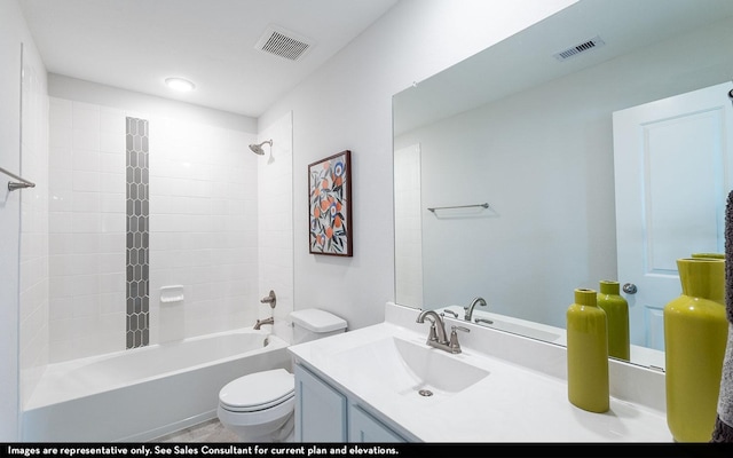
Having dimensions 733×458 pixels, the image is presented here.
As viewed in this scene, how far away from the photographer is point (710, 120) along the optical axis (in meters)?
0.79

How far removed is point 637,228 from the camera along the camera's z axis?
0.91 meters

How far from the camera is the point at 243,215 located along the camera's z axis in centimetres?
312

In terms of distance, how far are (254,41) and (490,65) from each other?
145cm

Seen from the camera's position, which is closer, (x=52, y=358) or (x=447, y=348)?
(x=447, y=348)

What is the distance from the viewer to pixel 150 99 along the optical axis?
2.67 meters

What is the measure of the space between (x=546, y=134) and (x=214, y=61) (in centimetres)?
211

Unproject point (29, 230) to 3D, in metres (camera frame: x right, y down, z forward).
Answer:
(-1.93, 0.01, 1.83)

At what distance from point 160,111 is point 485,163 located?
2.72m

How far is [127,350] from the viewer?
99.3 inches

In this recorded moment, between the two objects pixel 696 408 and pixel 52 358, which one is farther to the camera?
pixel 52 358

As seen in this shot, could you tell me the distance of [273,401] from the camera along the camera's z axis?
1.76 metres

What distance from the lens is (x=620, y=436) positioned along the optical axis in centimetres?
72

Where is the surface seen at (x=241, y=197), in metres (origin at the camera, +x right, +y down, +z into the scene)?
(-1.22, -0.31, 3.11)

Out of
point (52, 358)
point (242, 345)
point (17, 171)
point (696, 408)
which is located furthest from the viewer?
point (242, 345)

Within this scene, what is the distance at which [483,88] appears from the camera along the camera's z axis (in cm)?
130

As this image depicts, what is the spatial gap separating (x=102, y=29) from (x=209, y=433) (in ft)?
8.44

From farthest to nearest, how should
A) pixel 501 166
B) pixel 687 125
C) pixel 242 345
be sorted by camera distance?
pixel 242 345, pixel 501 166, pixel 687 125

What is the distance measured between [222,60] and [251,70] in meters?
0.20

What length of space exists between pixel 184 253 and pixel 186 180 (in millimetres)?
644

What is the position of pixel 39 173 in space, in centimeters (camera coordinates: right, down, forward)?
(-210, -36, 206)

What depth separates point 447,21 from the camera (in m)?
1.38

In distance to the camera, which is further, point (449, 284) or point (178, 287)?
point (178, 287)
